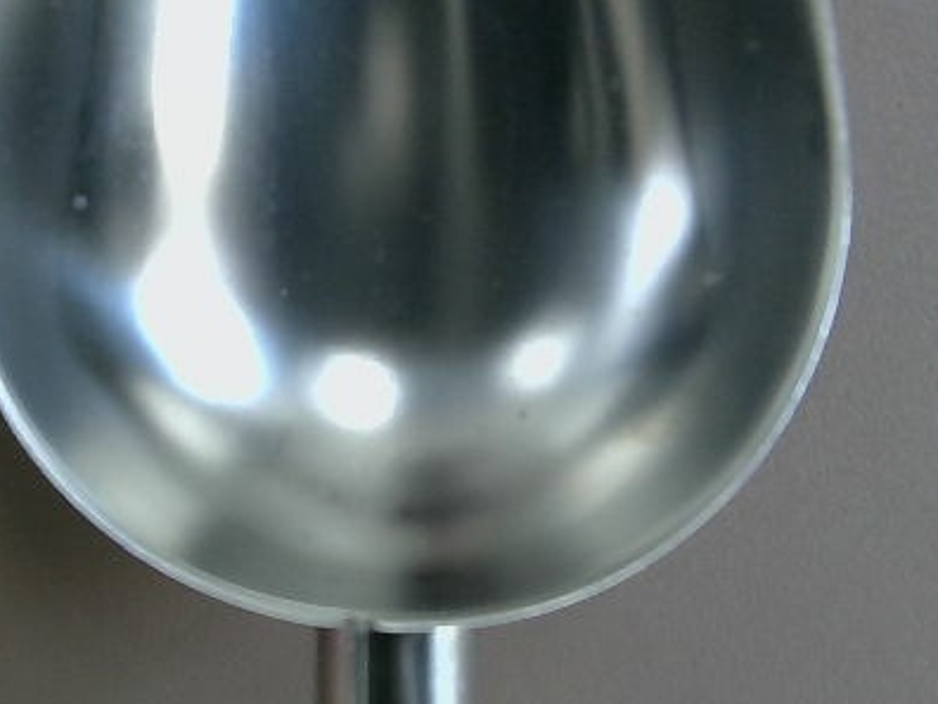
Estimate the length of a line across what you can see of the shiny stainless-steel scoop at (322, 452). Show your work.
True size ~ 8.5 cm
Endpoints: (31, 452), (763, 452)
Apparent size = 763 - 31 = 732 px
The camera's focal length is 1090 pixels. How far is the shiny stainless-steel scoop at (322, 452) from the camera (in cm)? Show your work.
Distance = focal length * true size / apparent size = 1090 * 8.5 / 732 = 12.7 cm
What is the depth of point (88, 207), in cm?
12.8
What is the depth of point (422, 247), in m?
0.138
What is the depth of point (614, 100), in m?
0.135
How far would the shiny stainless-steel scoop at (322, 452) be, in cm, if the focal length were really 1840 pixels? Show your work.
Distance = focal length * true size / apparent size = 1840 * 8.5 / 732 = 21.4 cm
